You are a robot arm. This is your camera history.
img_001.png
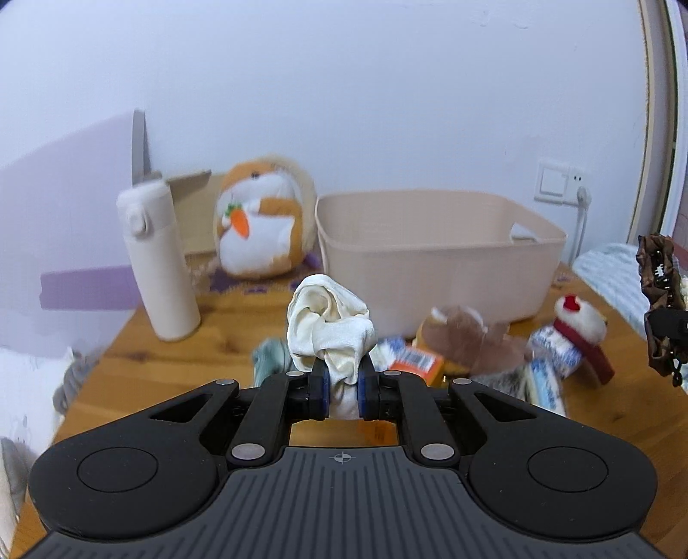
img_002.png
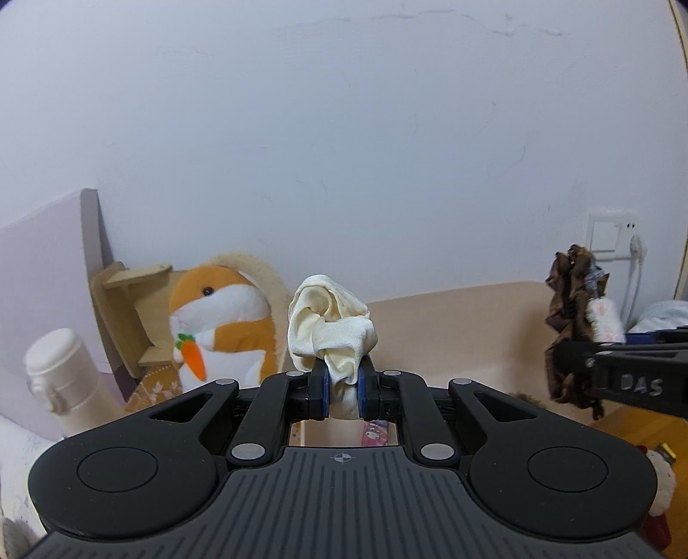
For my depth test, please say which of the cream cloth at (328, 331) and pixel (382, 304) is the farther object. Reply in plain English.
It's pixel (382, 304).
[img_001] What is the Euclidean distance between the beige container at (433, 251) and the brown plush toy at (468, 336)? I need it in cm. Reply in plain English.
approx 8.1 cm
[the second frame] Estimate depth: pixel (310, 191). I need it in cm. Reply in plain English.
About 40.7 cm.
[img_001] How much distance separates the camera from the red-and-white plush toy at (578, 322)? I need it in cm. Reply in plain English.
28.0 cm from the camera.
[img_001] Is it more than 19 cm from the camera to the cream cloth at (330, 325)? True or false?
false
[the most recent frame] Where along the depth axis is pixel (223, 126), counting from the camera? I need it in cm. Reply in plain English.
36.9 cm from the camera.
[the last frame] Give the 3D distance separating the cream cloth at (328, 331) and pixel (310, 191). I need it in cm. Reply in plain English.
Roughly 31.2 cm.
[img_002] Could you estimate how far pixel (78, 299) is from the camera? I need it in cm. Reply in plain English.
Around 38.4 cm.
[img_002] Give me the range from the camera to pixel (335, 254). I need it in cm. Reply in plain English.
Depth: 44.2 cm.
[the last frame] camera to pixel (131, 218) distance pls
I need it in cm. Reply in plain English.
It's roughly 41.8 cm from the lens.
